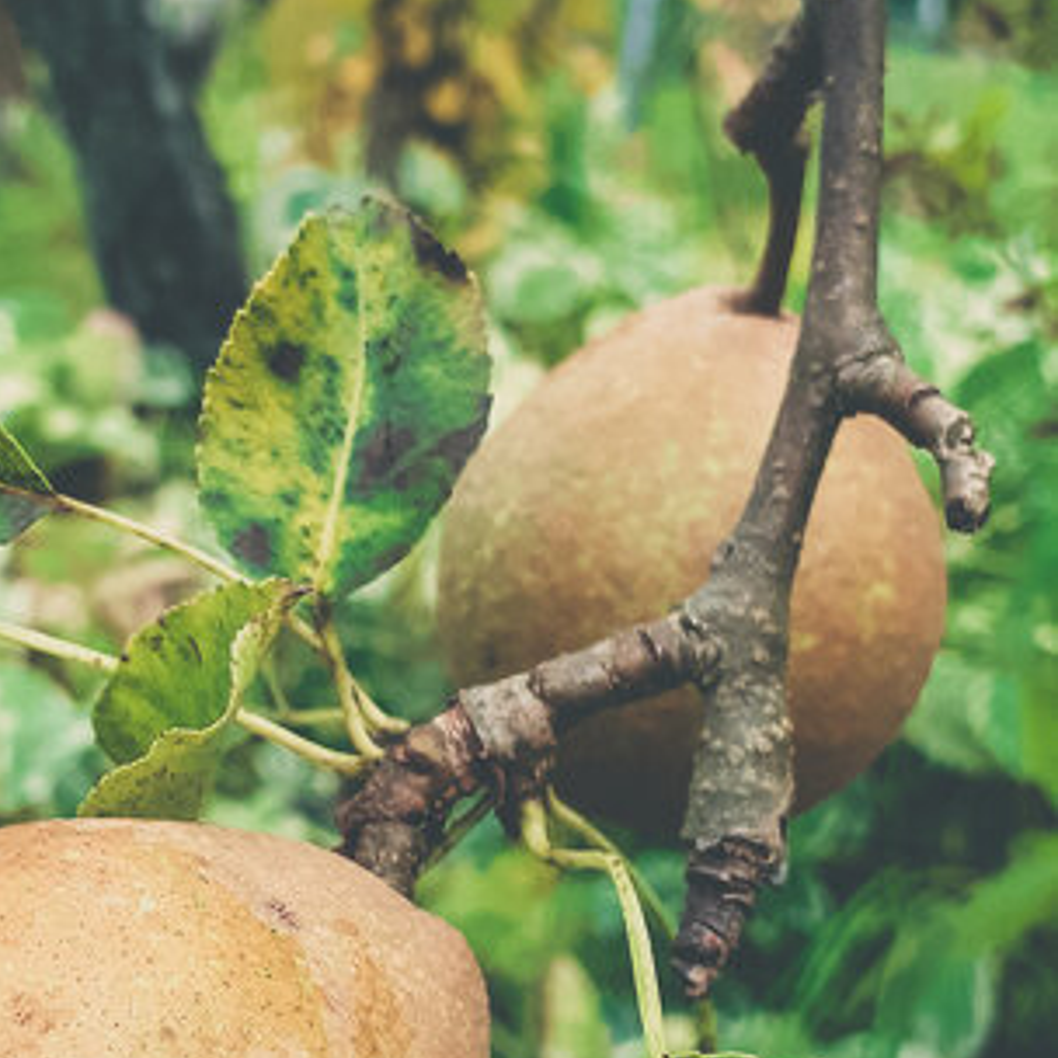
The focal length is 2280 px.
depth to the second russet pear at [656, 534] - 271 millimeters
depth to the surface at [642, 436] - 279 millimeters
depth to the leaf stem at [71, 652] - 226 millimeters
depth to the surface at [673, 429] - 278 millimeters
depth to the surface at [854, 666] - 270 millimeters
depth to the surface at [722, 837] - 215 millimeters
